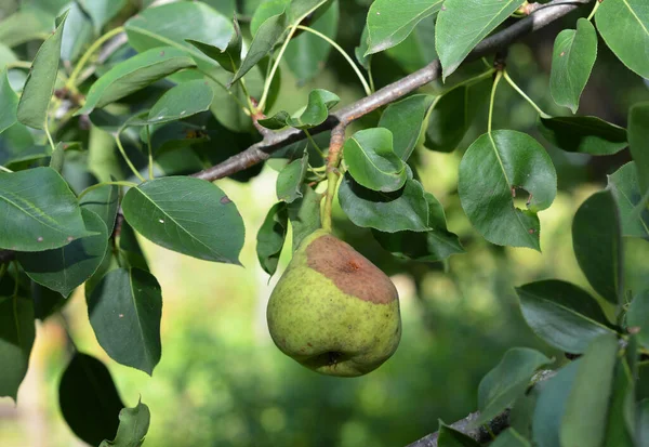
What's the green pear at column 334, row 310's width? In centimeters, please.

6.6 centimeters

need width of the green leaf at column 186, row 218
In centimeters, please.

3.7 centimeters

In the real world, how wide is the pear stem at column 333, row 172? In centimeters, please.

0.7 centimeters

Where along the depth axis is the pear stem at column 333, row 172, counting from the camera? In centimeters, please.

56.3 centimeters

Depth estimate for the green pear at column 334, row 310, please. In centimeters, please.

50.9 centimeters

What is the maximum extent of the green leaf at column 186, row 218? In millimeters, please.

61 millimeters

